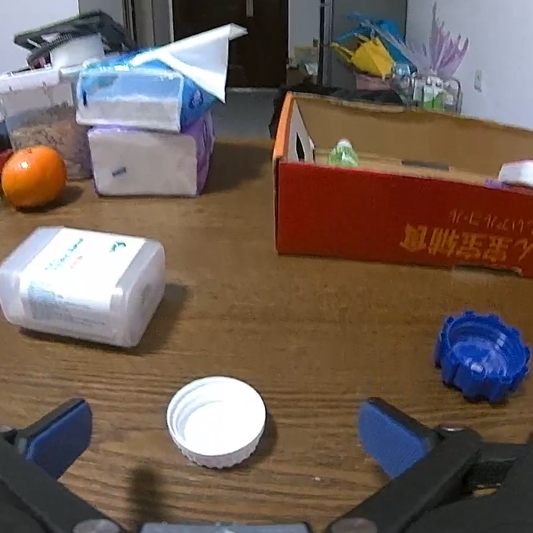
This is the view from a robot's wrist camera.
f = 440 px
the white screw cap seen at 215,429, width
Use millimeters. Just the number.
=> 42
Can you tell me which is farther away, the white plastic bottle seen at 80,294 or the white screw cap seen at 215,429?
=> white plastic bottle
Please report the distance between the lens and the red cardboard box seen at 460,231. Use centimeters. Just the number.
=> 27.0
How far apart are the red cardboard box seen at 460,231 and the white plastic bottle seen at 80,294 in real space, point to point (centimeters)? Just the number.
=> 24.3
